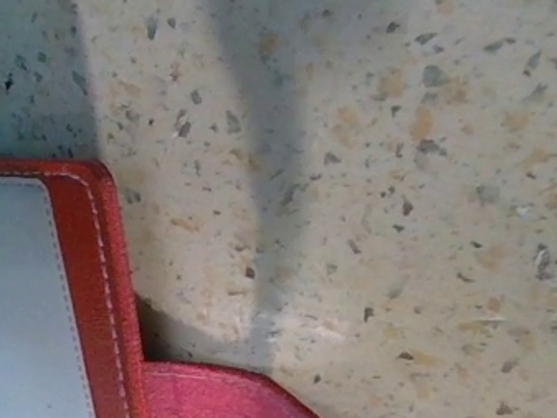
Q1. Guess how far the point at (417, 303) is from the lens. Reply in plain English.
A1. About 3.9 in from the camera.

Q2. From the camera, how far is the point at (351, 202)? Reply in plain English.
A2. Its depth is about 4.0 in.

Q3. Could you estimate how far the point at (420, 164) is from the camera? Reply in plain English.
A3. 3.7 in.

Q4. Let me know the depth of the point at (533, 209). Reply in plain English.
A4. 3.5 in or so.

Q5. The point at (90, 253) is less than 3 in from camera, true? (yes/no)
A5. no

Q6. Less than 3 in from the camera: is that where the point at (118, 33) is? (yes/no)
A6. no

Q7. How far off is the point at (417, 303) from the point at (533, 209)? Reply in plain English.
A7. About 0.9 in apart.

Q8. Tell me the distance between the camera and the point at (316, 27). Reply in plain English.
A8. Approximately 3.8 in.

